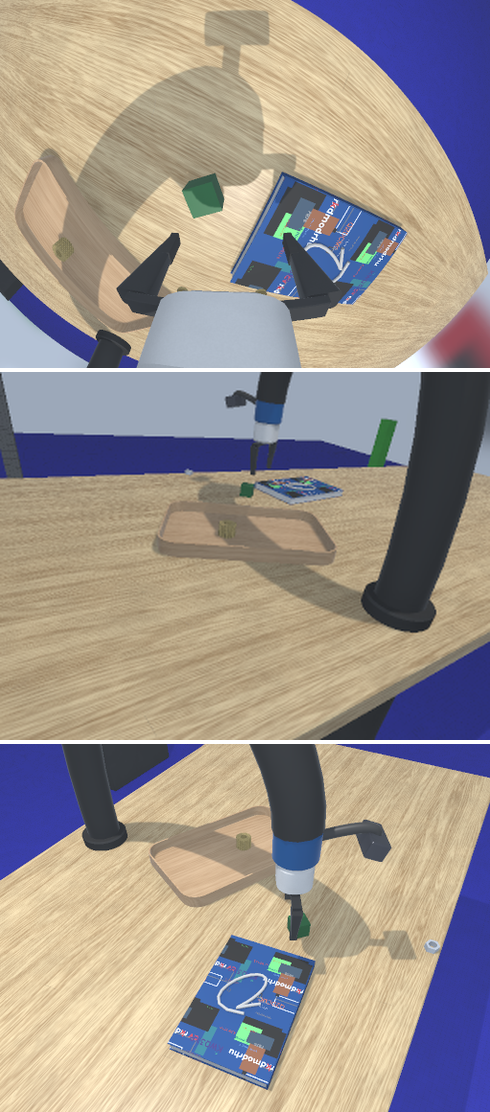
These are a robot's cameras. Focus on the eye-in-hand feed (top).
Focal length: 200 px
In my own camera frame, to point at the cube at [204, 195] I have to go up.
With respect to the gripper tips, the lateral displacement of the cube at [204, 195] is 0.9 inches left.
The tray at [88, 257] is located 9.5 inches from the end effector's fingertips.
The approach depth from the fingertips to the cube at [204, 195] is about 1.2 inches.
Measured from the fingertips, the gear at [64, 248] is 10.2 inches away.
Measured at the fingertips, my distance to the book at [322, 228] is 4.2 inches.
